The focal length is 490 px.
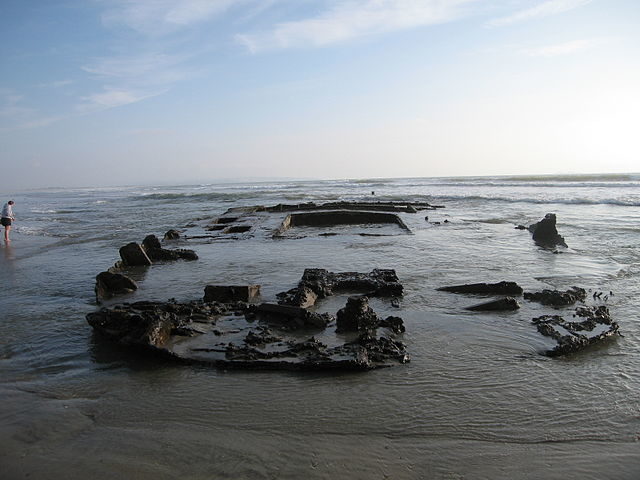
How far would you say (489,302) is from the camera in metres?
5.59

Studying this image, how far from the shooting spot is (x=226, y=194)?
152ft

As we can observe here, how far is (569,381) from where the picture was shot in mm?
3662

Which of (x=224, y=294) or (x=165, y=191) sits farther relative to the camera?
(x=165, y=191)

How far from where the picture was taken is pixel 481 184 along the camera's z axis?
5425cm

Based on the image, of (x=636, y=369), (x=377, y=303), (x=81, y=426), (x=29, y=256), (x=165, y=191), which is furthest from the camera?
(x=165, y=191)

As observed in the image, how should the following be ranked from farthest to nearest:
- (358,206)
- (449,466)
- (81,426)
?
(358,206) > (81,426) > (449,466)

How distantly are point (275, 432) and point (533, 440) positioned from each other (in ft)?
5.06

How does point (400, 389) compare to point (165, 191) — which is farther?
point (165, 191)

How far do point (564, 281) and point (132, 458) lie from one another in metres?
6.42

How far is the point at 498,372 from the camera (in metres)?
3.84

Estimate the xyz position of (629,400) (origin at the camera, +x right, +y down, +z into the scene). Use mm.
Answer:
(2117, 1098, 3326)

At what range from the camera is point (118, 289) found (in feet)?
22.4

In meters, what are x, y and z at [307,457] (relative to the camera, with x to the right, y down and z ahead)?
(-0.07, 1.22, 2.72)

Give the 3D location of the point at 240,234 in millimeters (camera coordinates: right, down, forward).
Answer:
(-2206, -153, 13492)

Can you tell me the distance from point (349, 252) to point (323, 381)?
6.46m

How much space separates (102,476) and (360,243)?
9160 millimetres

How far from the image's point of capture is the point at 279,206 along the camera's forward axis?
2177 cm

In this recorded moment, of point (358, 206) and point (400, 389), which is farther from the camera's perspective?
point (358, 206)

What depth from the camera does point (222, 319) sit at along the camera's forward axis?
5.28m

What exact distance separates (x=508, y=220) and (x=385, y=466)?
1577 centimetres

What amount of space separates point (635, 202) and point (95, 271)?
2483cm

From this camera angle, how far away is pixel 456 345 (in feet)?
14.5
